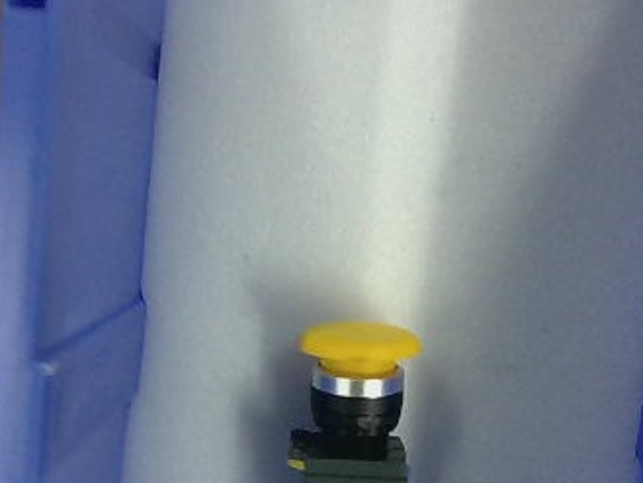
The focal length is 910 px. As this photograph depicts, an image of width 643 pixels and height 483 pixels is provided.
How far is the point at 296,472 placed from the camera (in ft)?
1.009

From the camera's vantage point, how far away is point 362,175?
0.994ft

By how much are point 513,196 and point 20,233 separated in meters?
0.169

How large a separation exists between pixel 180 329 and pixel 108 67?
101 mm

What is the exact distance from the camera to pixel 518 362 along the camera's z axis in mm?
306

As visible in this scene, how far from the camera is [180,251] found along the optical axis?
0.303 metres

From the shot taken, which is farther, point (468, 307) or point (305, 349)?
point (468, 307)

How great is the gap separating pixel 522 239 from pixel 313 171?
2.87 inches

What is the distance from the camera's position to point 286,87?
11.87 inches

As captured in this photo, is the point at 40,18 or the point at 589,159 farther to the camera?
the point at 589,159

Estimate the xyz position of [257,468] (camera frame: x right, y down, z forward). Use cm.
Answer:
(-2.2, 7.8, 30.7)

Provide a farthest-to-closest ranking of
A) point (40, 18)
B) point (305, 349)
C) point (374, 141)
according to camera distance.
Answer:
point (374, 141), point (305, 349), point (40, 18)

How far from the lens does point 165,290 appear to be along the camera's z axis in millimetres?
304

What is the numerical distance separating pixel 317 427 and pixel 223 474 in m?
0.036

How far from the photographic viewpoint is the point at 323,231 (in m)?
0.304

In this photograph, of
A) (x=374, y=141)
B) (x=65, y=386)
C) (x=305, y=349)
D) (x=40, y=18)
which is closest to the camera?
(x=40, y=18)

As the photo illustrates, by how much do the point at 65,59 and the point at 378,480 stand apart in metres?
0.154

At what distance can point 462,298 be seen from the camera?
0.305 m

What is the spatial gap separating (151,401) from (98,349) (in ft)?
0.209

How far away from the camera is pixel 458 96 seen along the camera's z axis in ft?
0.991

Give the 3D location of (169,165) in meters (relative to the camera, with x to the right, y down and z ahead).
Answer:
(-0.051, -0.025, 0.302)

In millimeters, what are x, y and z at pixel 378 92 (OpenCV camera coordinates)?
(18, -48, 302)

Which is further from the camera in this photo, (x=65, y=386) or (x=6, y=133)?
(x=65, y=386)
